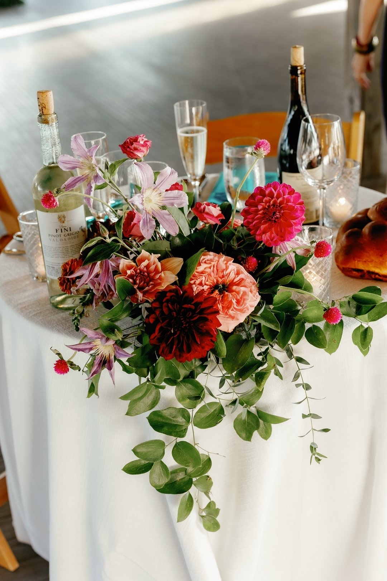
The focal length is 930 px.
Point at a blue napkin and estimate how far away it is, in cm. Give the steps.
Pixel: (220, 187)
Edge pixels: (209, 194), (276, 174)
Apparent span = sqrt((276 - 209)^2 + (194 - 174)^2) = 70 px
True span: about 13.1 cm
Distance from the camera = focal length * true span / apparent span = 930 * 13.1 / 70 = 174.0 cm
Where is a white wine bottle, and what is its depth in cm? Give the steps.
Pixel: (58, 218)
Edge pixels: (46, 90), (65, 307)
Apparent span = sqrt((65 - 46)^2 + (307 - 90)^2) = 218 px
True span: about 30.9 cm
Distance from the camera = focal length * true span / apparent span = 930 * 30.9 / 218 = 131.8 cm
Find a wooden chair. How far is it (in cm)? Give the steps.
Pixel: (272, 133)
Edge pixels: (209, 133), (363, 133)
Apparent span = 363 - 209 = 154 px
True span: about 35.4 cm
Distance from the camera = focal length * true span / apparent span = 930 * 35.4 / 154 = 213.8 cm
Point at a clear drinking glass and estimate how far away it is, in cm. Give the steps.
Pixel: (321, 152)
Edge pixels: (320, 225), (321, 114)
Apparent span = sqrt((321 - 320)^2 + (225 - 114)^2) = 111 px
True span: about 17.8 cm
Distance from the camera = focal length * true span / apparent span = 930 * 17.8 / 111 = 149.1 cm
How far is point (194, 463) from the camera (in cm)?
126.5
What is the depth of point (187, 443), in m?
1.27
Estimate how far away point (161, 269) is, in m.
1.16
